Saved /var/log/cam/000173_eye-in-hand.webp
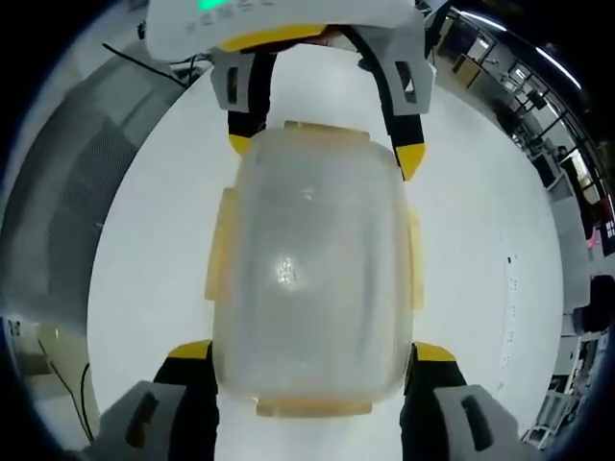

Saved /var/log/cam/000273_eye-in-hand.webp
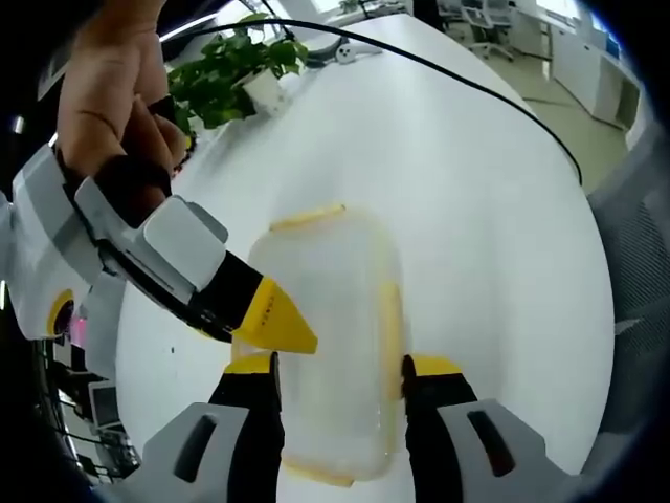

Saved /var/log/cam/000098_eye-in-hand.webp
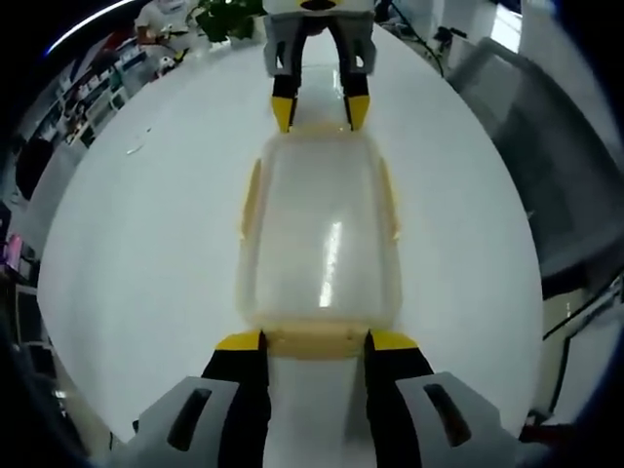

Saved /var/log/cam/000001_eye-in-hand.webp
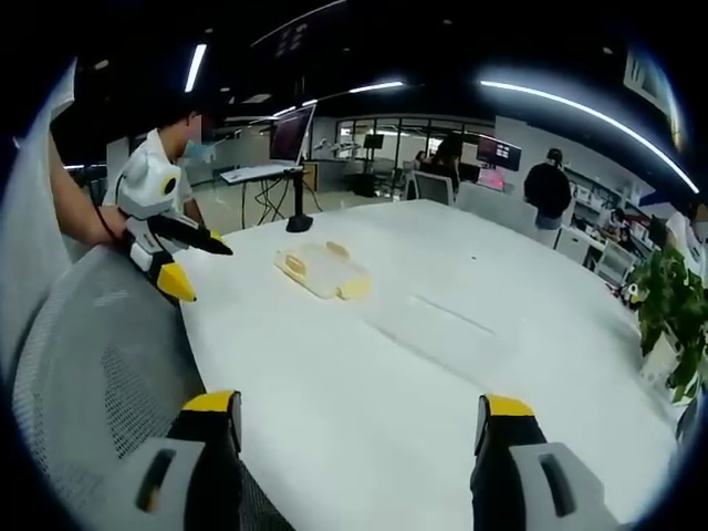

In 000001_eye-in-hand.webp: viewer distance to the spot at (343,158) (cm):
483.8
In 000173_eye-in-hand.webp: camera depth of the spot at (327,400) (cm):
8.1
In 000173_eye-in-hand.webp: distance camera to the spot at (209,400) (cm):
6.1
